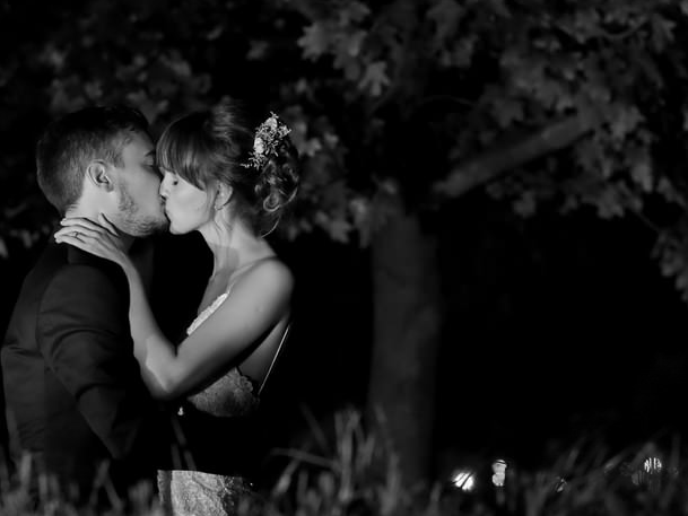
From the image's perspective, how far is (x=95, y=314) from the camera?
4620mm

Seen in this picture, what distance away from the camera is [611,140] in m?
10.9

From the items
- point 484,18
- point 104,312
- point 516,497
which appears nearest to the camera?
point 104,312

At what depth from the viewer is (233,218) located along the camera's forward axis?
5211 mm

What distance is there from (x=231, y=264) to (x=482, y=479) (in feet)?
4.48

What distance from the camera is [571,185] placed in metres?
11.7

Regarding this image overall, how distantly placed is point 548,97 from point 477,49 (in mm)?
795

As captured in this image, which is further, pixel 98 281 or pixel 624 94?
pixel 624 94

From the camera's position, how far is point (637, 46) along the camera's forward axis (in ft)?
32.0

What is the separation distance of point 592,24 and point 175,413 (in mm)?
5064

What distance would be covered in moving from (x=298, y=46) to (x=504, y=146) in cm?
145

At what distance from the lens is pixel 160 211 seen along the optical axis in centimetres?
505

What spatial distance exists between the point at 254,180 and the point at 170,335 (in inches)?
36.1

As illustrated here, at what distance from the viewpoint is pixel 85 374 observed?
15.1ft

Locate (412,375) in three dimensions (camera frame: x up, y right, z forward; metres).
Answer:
(-0.77, 0.45, 12.04)

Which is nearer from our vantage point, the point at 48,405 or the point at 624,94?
the point at 48,405

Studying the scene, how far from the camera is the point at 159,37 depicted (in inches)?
409

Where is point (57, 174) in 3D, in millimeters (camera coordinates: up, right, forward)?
(224, -770, 4941)

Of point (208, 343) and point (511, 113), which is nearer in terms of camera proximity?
point (208, 343)

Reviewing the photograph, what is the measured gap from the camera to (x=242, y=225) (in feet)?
17.2

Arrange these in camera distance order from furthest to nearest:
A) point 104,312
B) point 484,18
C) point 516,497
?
point 484,18
point 516,497
point 104,312

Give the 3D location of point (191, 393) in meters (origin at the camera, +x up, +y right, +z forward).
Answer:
(-0.37, -0.42, 5.03)

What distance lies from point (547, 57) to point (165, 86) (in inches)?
83.0
